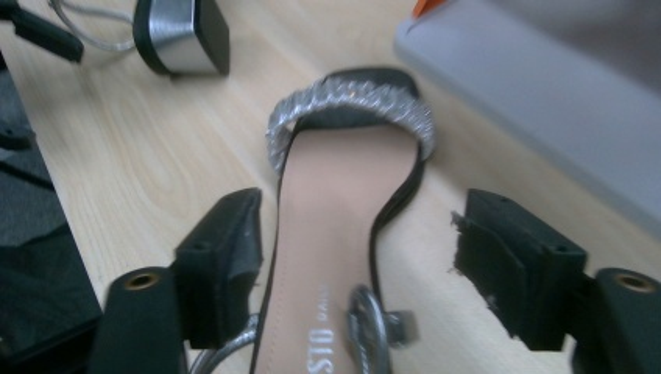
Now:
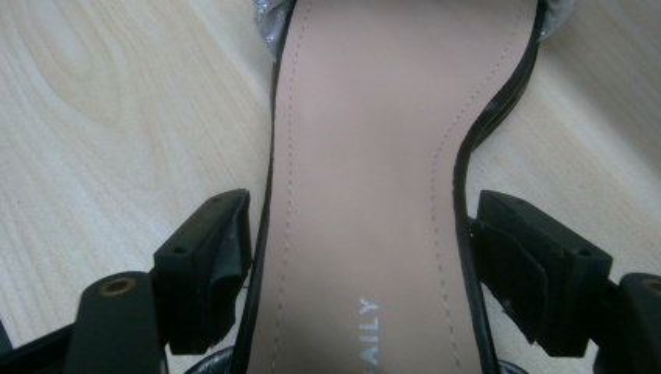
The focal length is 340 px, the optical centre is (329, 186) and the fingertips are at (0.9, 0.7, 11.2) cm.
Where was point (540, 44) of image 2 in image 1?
[425, 162]
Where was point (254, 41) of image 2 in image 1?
[269, 168]
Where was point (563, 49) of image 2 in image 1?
[441, 164]
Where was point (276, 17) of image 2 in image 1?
[281, 155]
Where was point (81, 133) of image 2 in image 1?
[166, 223]
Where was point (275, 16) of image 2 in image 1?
[280, 155]
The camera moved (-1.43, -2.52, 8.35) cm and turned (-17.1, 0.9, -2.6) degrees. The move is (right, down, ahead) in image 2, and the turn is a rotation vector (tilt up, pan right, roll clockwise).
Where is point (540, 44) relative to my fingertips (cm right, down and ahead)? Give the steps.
In image 1: (425, 162)
Lens distortion: small
With the camera's turn undone = (425, 162) rotated by (17.1, -0.9, 2.6) degrees = (429, 60)
Parallax in x = 429 - 540 = -111 px
Pixels from centre = 429 - 329 = 100 px
Depth = (focal length × move right - pixels from centre × move ahead) / parallax = (340 × (-1.43) - 100 × 8.35) / (-111) = (-486.2 - 835) / (-111) = -1321.2 / (-111) = 11.9 cm
Right of the camera = (x - centre x) × depth / focal length = (540 - 329) × 11.9 / 340 = 7.4 cm
Down from the camera = (y - centre y) × depth / focal length = (44 - 186) × 11.9 / 340 = -5.0 cm
From the fingertips = (right, down, depth) - fingertips = (7.4, -5.0, 11.9) - (0.9, 0.7, 11.2) = (6.5, -5.7, 0.7) cm
Between the fingers? no
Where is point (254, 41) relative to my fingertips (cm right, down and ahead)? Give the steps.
In image 1: (269, 168)
Lens distortion: small, but the shift is too small to rely on once the turn is undone
Estimated depth ≈ 12.8 cm
Right of the camera = (x - centre x) × depth / focal length = (254 - 329) × 12.8 / 340 = -2.8 cm
Down from the camera = (y - centre y) × depth / focal length = (41 - 186) × 12.8 / 340 = -5.5 cm
From the fingertips = (right, down, depth) - fingertips = (-2.8, -5.5, 12.8) - (0.9, 0.7, 11.2) = (-3.7, -6.2, 1.6) cm
Between the fingers? no
